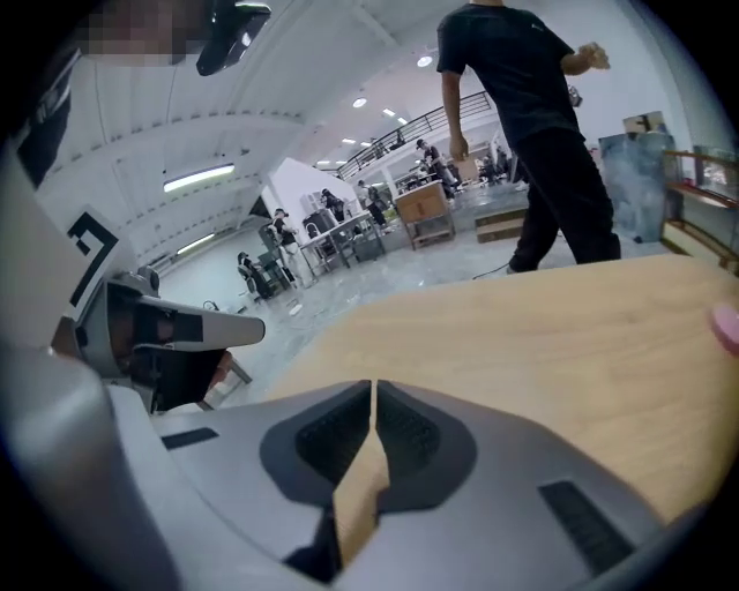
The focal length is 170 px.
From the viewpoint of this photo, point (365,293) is 174 cm away.
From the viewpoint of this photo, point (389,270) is 204 cm away.
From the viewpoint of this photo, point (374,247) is 292 cm away.
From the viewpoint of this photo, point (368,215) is 259 cm away.
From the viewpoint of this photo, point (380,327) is 34 cm away.
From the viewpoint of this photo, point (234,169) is 235 cm away.
